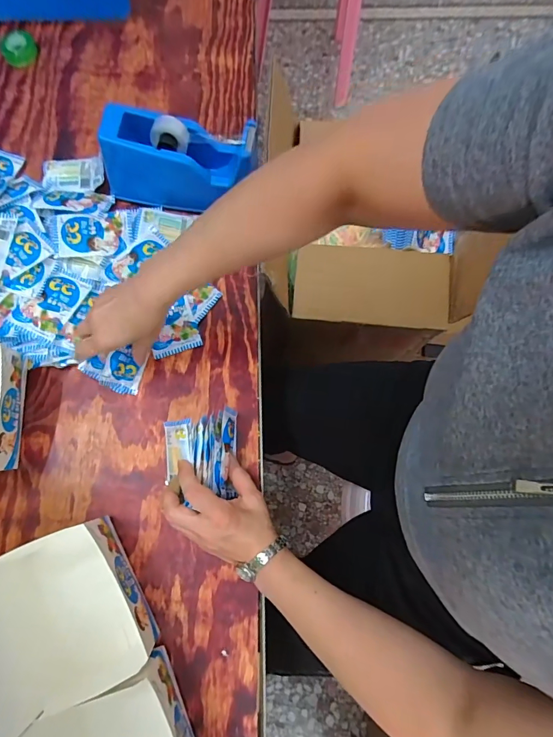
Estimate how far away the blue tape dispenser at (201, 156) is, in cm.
52.8
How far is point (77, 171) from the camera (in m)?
0.564
